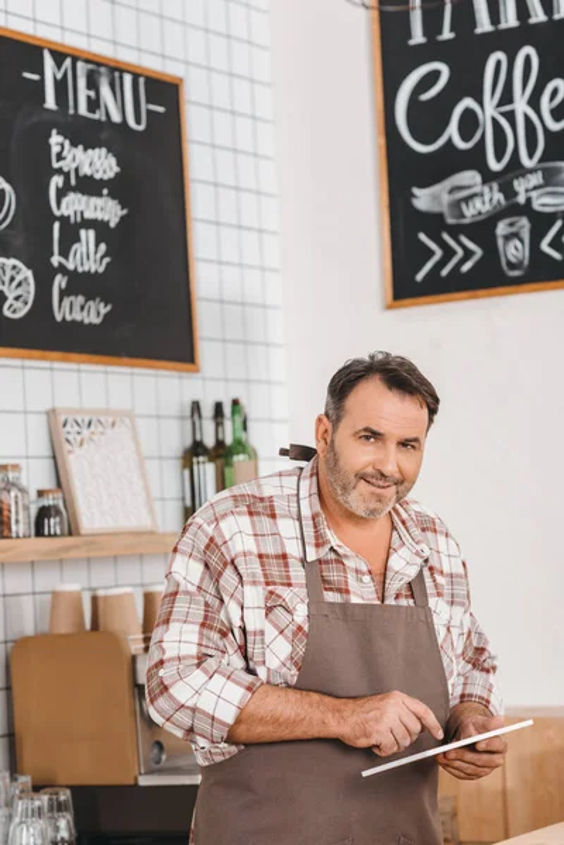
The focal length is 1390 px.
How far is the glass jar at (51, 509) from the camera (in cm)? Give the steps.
Edge pixels: (51, 488), (51, 537)
Physical size ≈ 13.5 cm
Size in the image = 537 - 488 = 49 px
Depth = focal length × physical size / size in the image = 1390 × 13.5 / 49 = 383.0 cm
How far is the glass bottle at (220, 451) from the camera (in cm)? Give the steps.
Edge pixels: (221, 401), (216, 491)
Physical size ≈ 29.1 cm
Size in the image = √((221 - 216)² + (491 - 401)²) = 90 px
Depth = focal length × physical size / size in the image = 1390 × 29.1 / 90 = 449.4 cm
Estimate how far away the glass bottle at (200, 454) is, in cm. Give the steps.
Edge pixels: (196, 400), (200, 508)
Physical size ≈ 34.5 cm
Size in the image = √((200 - 196)² + (508 - 400)²) = 108 px
Depth = focal length × physical size / size in the image = 1390 × 34.5 / 108 = 444.0 cm
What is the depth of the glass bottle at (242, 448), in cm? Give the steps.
Edge pixels: (236, 398), (236, 484)
Physical size ≈ 28.1 cm
Size in the image = 484 - 398 = 86 px
Depth = focal length × physical size / size in the image = 1390 × 28.1 / 86 = 454.2 cm
